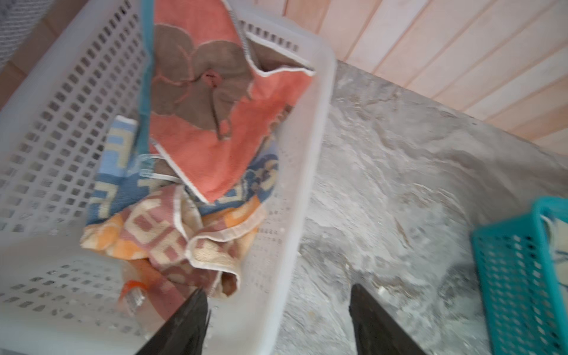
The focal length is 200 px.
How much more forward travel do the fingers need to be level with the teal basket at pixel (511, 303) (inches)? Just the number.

4.7

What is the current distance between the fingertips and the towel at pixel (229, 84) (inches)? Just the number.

10.6

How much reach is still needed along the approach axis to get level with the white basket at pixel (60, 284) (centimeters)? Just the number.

6.1

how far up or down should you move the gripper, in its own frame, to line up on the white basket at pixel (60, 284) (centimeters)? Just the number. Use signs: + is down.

+6.6

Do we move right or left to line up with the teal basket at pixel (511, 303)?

right

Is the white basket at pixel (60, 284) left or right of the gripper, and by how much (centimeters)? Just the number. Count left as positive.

+19.3

